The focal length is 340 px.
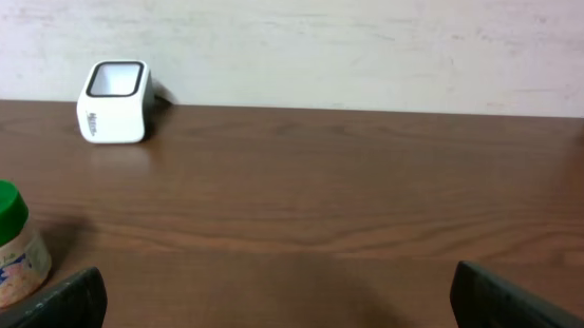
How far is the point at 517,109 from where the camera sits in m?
0.613

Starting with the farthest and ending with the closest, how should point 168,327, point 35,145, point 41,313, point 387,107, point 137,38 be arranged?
1. point 387,107
2. point 137,38
3. point 35,145
4. point 168,327
5. point 41,313

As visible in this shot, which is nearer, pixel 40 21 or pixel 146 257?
pixel 146 257

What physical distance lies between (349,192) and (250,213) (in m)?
0.115

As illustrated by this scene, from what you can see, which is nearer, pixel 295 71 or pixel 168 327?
pixel 168 327

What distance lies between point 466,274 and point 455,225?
28.7 centimetres

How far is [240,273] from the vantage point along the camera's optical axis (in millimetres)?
285

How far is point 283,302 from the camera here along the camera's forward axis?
0.264 metres

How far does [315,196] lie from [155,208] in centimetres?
17.1

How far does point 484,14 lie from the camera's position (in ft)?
1.746

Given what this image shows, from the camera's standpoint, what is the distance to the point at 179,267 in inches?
11.31

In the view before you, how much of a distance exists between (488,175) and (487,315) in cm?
40.7

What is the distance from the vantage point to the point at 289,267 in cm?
29.3

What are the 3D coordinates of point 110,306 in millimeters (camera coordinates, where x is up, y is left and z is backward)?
(-110, 139, -252)

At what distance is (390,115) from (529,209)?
0.851ft

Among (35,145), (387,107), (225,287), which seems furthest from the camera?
(387,107)

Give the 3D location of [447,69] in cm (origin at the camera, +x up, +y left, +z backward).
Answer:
(15.4, -25.1, -57.1)

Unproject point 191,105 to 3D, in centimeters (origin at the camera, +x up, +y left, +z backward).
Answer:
(10.0, 17.2, -58.2)

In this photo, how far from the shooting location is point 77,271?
277 millimetres

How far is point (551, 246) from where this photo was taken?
33.3 centimetres

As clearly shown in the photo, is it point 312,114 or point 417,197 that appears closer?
point 417,197

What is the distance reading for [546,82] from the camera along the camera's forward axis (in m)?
0.592

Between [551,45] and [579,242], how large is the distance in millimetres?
368
